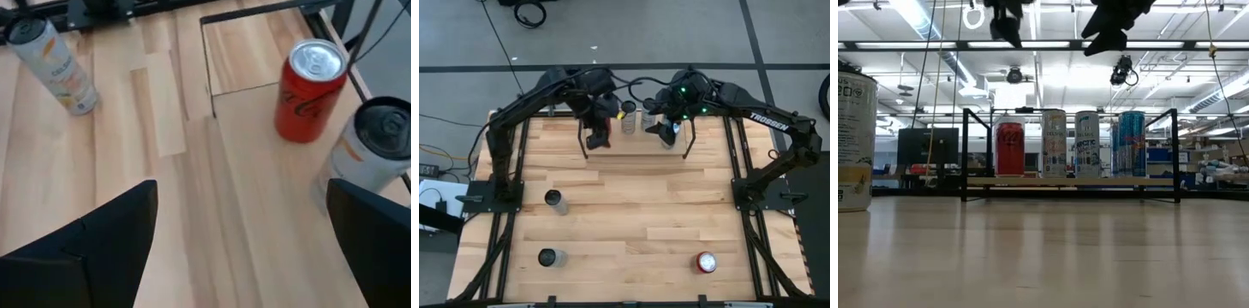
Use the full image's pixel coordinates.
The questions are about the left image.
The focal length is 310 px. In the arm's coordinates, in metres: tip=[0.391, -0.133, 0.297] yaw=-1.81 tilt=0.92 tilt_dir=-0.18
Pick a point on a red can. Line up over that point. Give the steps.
Red can: at (307, 90)
Spot straight below the gripper: (245, 288)
Error right in the image ≈ 0.069 m
Error up in the image ≈ 0.158 m
Image right, in the arm's axes = (cos(yaw), sin(yaw)) = (cos(-1.81), sin(-1.81)) = (-0.237, -0.972)
Image up, in the arm's axes = (-sin(yaw), cos(yaw)) = (0.972, -0.237)
Move = error right × image right + error up × image up = 0.069 × (-0.237, -0.972) + 0.158 × (0.972, -0.237) = (0.137, -0.105) m
New position = tip + move = (0.391, -0.133) + (0.137, -0.105) = (0.528, -0.238) m
Length of the move = √(0.137² + (-0.105)²) = 0.173 m
Lined up before the move (within 0.02 m)? 0.173 ≥ 0.02, so no
